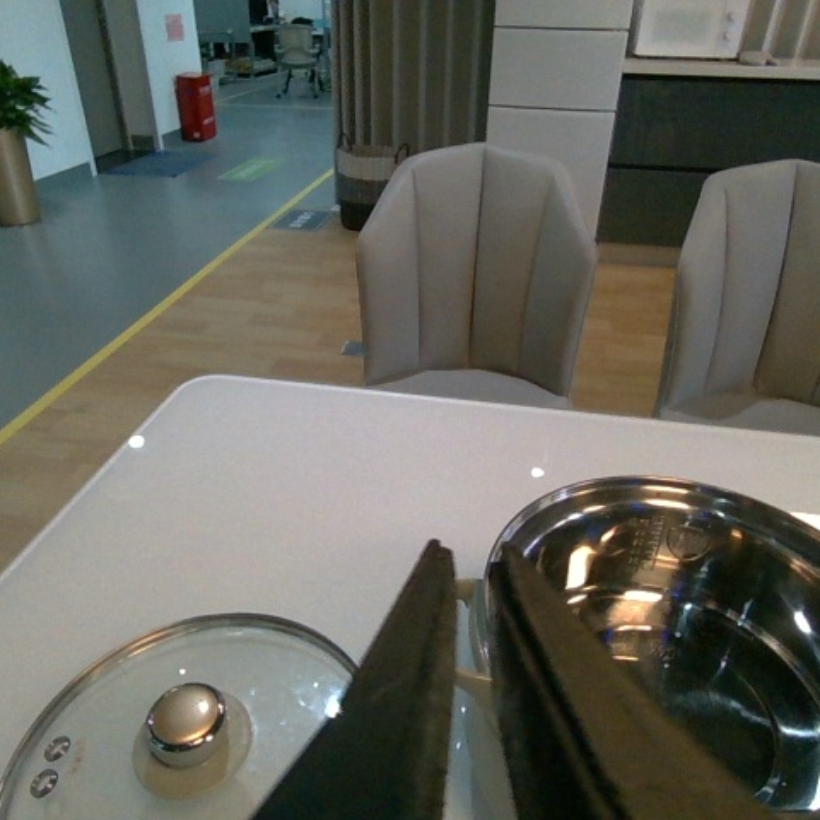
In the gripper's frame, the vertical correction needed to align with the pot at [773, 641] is 25.8 centimeters down.
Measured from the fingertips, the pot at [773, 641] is 40.3 centimeters away.
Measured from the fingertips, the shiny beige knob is 34.8 centimeters away.
